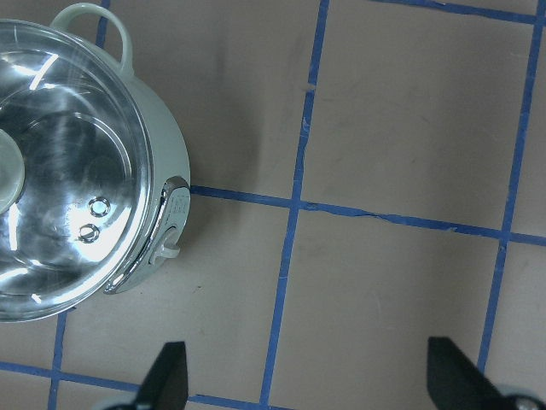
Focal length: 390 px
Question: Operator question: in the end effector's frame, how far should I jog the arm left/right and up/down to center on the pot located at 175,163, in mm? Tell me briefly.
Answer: Move the gripper 105mm left and 77mm up.

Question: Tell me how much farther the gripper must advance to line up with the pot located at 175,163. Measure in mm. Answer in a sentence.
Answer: Moving straight along its axis, the tool tip reaches the level of the pot located at 175,163 after 216mm.

